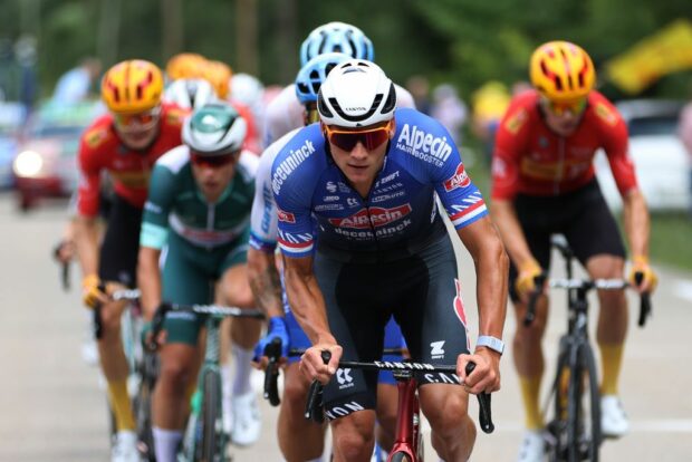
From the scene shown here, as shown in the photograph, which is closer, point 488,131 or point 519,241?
point 519,241

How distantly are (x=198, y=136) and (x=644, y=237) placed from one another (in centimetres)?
225

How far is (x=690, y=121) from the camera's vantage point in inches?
1658

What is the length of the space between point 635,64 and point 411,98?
48.1 metres

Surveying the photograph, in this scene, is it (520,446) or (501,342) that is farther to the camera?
(520,446)

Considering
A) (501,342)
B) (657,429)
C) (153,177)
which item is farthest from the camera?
(657,429)

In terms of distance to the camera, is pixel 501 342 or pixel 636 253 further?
pixel 636 253

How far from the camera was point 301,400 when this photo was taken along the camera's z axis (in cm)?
1366

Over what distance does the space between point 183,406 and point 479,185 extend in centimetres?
4801

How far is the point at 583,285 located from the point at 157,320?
2.14 meters

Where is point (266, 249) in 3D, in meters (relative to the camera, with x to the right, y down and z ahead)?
(-0.31, 0.07, 14.07)

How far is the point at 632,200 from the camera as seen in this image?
54.9 feet

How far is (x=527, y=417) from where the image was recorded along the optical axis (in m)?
17.6

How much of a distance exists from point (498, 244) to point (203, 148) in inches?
154

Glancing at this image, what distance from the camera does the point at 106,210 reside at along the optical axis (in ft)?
75.9

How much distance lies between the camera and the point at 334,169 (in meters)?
12.0

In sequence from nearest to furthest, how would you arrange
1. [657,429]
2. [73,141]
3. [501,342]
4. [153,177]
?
[501,342] < [153,177] < [657,429] < [73,141]

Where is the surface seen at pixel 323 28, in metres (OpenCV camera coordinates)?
(-0.10, -0.88, 15.48)

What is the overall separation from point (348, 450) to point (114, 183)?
7324 mm

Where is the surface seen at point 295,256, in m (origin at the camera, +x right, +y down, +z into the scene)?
(-0.17, 0.09, 12.30)

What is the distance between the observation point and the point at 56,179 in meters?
61.8

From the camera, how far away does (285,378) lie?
14.0 meters

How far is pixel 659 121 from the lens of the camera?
5053cm
